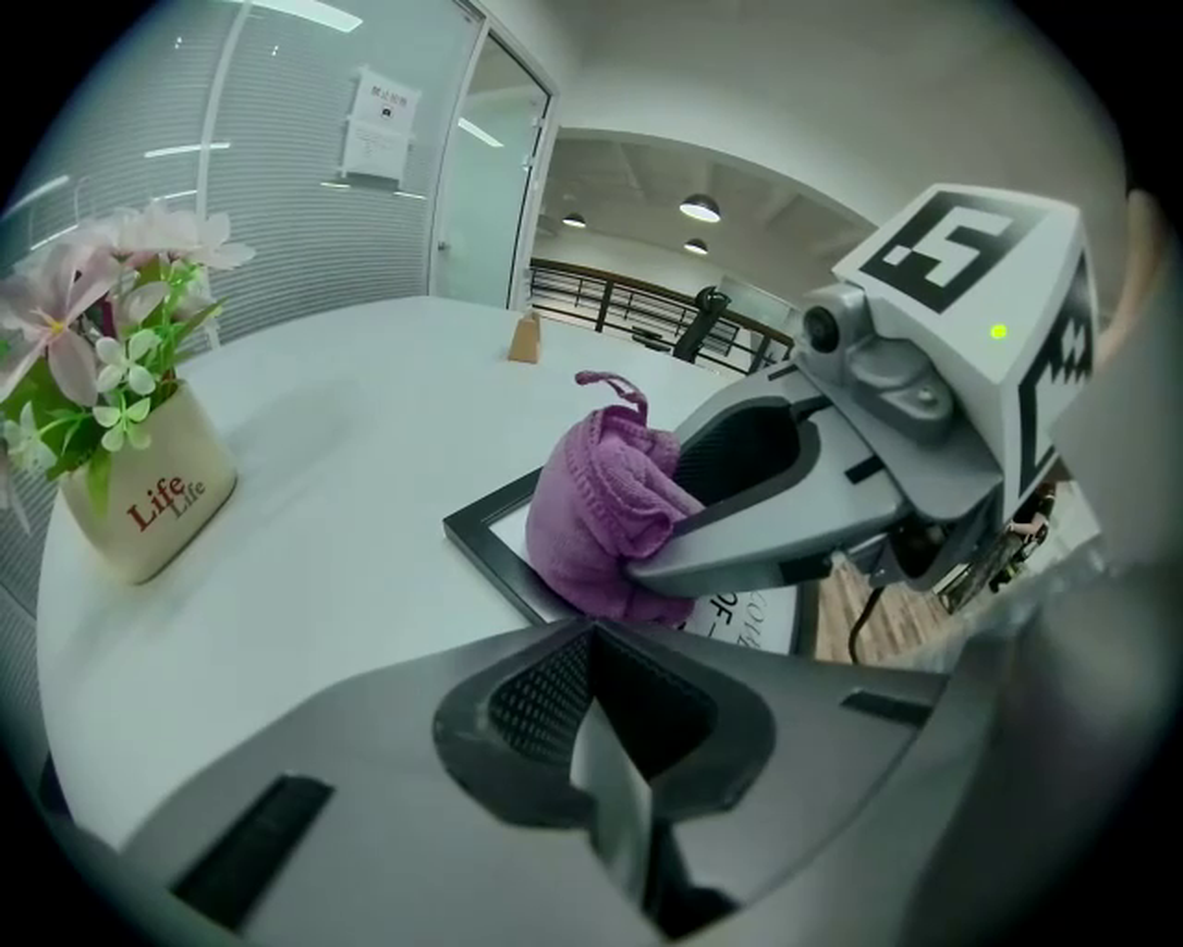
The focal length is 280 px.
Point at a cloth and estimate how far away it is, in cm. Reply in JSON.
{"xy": [596, 520], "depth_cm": 9.8}
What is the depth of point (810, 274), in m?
3.247
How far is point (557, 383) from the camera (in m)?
0.350
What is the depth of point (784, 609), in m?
0.145
